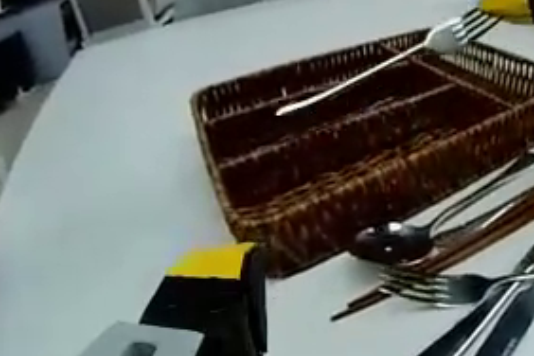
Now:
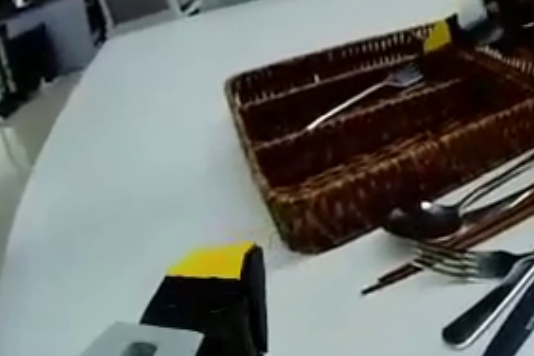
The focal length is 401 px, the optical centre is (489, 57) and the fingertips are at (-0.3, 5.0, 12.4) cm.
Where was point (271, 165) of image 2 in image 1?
[236, 185]
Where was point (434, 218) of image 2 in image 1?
[404, 240]
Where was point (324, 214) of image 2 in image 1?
[289, 238]
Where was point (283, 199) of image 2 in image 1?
[245, 223]
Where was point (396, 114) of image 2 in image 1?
[363, 130]
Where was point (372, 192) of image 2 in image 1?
[337, 214]
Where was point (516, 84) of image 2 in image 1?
[487, 97]
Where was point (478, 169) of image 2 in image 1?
[448, 187]
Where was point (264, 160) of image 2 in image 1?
[228, 179]
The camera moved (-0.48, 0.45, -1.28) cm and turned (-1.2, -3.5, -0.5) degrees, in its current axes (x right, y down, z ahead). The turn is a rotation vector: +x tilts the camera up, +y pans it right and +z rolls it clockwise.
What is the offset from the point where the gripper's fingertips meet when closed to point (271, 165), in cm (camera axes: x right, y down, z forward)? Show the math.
Same point in image 1: (236, 185)
Lens distortion: too large to triangulate
Depth ≈ 27.4 cm
Right of the camera ≈ -17.1 cm
Down from the camera ≈ 8.5 cm
Offset = (right, down, depth) − fingertips = (-17.1, 8.5, 27.4) − (-0.3, 5.0, 12.4) = (-16.8, 3.5, 15.0) cm
Between the fingers? no
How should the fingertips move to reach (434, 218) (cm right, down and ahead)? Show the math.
Same point in image 1: (404, 240)
Lens distortion: too large to triangulate
Depth ≈ 25.3 cm
Right of the camera ≈ -3.7 cm
Down from the camera ≈ 10.8 cm
Offset = (right, down, depth) − fingertips = (-3.7, 10.8, 25.3) − (-0.3, 5.0, 12.4) = (-3.4, 5.8, 12.9) cm
Between the fingers? no
